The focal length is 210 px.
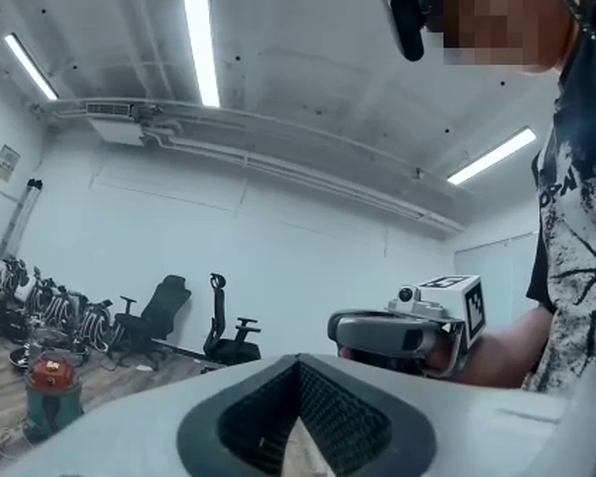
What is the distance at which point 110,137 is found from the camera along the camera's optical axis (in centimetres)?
259.5

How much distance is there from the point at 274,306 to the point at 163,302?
1460 millimetres

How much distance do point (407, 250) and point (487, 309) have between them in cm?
163.1

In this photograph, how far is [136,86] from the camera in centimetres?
231.2

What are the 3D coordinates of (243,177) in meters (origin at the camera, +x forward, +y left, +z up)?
(3.222, 0.837, 0.964)

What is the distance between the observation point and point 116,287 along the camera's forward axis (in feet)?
7.766

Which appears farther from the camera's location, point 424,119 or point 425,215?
point 425,215

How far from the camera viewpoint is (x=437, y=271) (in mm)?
3570

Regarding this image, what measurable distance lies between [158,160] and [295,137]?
2.202 meters

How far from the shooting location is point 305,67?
230.8 centimetres

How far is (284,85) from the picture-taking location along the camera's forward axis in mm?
2604

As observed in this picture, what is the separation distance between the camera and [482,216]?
2996 mm

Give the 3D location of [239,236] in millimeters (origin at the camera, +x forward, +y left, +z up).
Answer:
(2970, 830, 36)

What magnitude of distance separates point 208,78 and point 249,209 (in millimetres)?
1797

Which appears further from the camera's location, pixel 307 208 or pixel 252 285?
pixel 307 208

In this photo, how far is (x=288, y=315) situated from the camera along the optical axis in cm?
283.1

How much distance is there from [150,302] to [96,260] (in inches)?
45.71

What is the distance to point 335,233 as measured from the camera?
331.7 cm

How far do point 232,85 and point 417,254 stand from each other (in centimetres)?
399.6

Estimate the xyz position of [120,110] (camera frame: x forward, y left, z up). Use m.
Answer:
(2.206, 2.407, 1.815)
